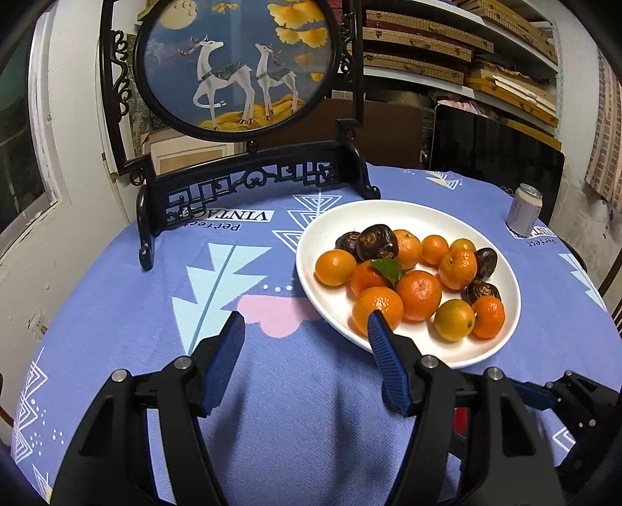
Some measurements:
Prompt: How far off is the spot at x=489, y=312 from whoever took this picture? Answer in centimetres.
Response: about 16 cm

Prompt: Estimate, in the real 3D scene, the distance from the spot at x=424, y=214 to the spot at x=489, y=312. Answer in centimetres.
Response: about 19 cm

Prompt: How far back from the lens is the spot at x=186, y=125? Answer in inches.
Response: about 10 in

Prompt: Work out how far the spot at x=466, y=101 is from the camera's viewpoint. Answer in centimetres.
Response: about 82 cm

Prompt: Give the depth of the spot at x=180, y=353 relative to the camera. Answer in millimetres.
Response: about 180 mm

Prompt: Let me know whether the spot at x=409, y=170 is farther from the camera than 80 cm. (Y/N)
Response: N

